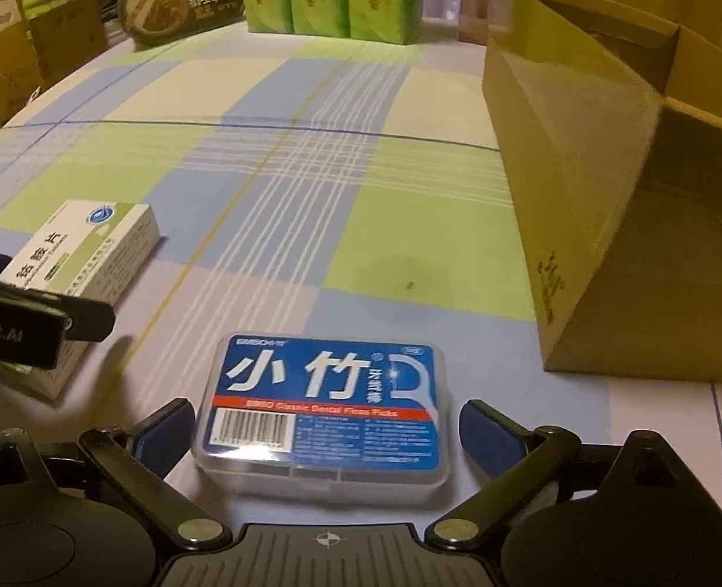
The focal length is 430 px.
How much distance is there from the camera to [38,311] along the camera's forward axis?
0.358 ft

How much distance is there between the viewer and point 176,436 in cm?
11.1

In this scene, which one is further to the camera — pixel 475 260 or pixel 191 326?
pixel 475 260

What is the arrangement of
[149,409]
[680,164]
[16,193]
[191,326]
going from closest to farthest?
[680,164] → [149,409] → [191,326] → [16,193]

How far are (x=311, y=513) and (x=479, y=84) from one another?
43.9 centimetres

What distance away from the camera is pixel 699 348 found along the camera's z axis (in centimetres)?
16.0

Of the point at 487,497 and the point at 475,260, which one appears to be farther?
the point at 475,260

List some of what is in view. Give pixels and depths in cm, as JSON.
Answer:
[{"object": "blue label", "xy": [323, 410], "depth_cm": 12.2}, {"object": "open cardboard box", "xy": [638, 200], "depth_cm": 11.6}, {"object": "dark oval food tub", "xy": [183, 7], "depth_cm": 53.2}]

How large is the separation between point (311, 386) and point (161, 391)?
8.9 centimetres

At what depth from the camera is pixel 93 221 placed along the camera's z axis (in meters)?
0.214

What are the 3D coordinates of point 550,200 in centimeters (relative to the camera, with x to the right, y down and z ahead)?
(9.3, -4.5, 19.5)

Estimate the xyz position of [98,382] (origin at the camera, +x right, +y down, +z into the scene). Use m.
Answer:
(-0.122, 0.042, 0.175)

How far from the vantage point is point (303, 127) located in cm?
34.2

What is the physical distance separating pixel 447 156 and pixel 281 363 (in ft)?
0.779

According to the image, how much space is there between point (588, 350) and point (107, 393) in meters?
0.216

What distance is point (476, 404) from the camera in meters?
0.124

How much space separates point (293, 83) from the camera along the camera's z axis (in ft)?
1.347

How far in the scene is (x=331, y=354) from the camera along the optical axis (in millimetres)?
135
